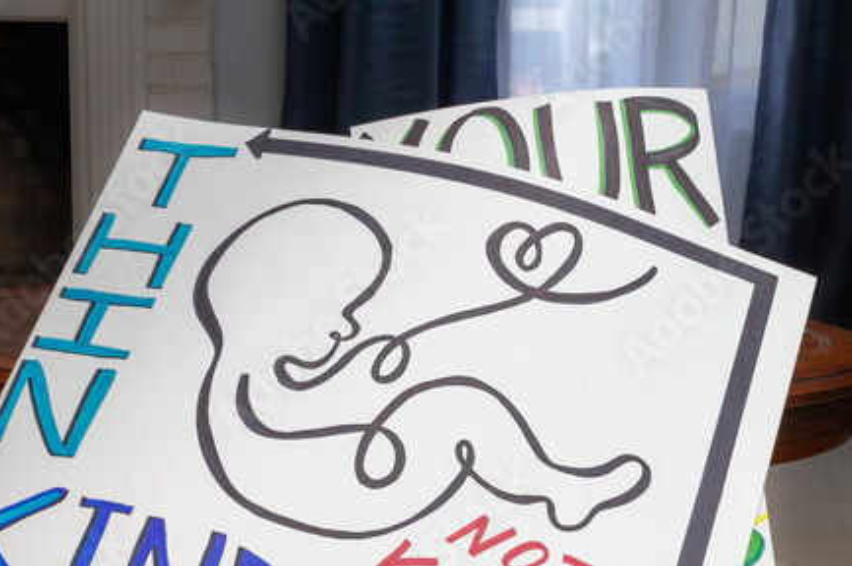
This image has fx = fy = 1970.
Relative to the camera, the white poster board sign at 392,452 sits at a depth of 5.9 feet.
